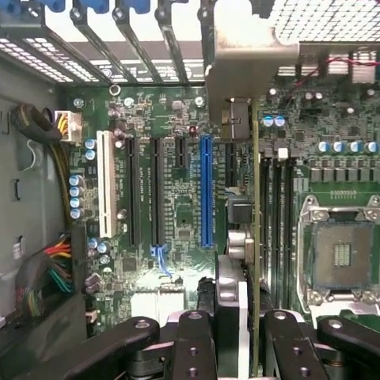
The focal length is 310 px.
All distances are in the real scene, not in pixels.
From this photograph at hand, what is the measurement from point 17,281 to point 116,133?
4.93 inches

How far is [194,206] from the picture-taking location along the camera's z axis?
0.864 feet

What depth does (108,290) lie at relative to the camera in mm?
273

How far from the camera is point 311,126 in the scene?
0.252 meters

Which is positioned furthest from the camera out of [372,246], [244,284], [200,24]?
[372,246]

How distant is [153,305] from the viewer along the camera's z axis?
268 millimetres

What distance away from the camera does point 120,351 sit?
88 mm

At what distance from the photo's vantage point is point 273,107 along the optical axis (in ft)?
0.832

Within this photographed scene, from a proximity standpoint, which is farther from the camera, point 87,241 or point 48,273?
point 87,241

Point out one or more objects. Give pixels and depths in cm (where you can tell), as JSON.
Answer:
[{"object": "gpu", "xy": [247, 71]}, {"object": "motherboard", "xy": [175, 205], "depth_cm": 26.4}]

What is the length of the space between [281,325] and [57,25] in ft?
0.557

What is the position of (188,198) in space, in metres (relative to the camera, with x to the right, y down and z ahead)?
(-0.001, 0.007, 0.263)

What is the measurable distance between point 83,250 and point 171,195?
0.085 m

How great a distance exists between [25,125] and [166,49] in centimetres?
10.0

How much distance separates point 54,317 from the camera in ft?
0.688

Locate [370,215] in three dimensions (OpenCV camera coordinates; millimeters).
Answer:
(150, 21, 247)

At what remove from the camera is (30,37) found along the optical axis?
16.7 cm

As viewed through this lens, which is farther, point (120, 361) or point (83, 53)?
point (83, 53)
